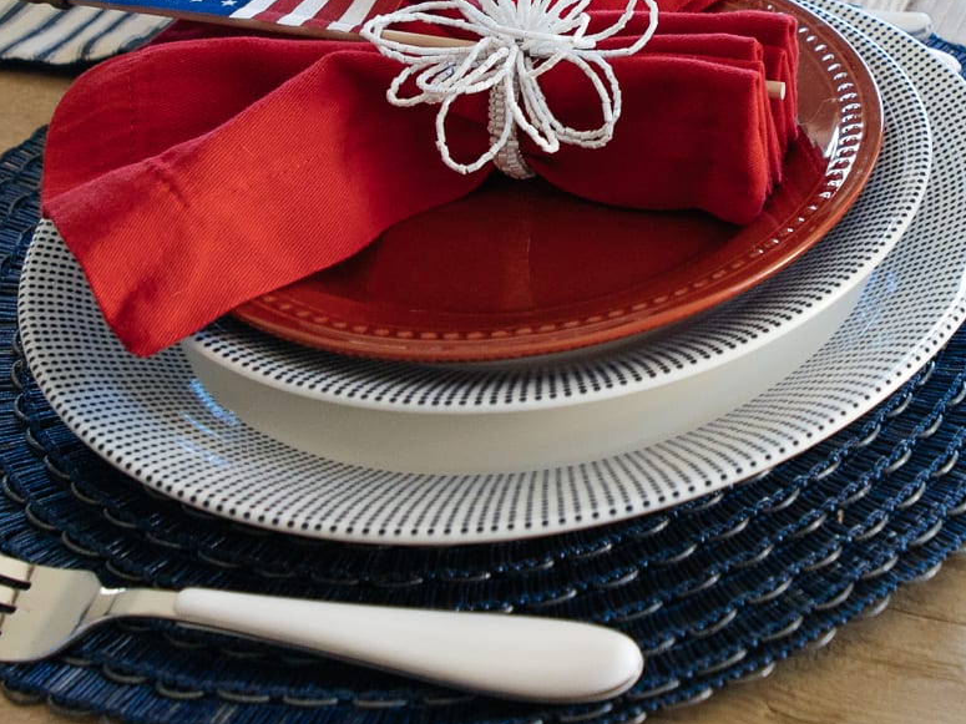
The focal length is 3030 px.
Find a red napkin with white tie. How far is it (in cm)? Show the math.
Pixel: (354, 162)
Edges: (49, 213), (794, 29)
Apparent size = √((794 − 49)² + (213 − 29)²) = 767 px
Physical size ≈ 20.8 cm
Depth = focal length × physical size ÷ apparent size = 3030 × 20.8 ÷ 767 = 82.2 cm
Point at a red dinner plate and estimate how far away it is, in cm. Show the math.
Pixel: (585, 248)
Edges: (263, 330), (880, 141)
Apparent size = √((880 − 263)² + (330 − 141)²) = 645 px
Physical size ≈ 17.3 cm
Depth = focal length × physical size ÷ apparent size = 3030 × 17.3 ÷ 645 = 81.3 cm
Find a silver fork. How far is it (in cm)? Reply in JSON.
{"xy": [81, 603], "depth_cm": 76.7}
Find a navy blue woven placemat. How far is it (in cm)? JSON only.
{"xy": [625, 572], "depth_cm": 76.3}
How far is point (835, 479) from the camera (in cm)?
79.1
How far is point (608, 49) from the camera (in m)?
0.824
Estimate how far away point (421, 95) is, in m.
0.829
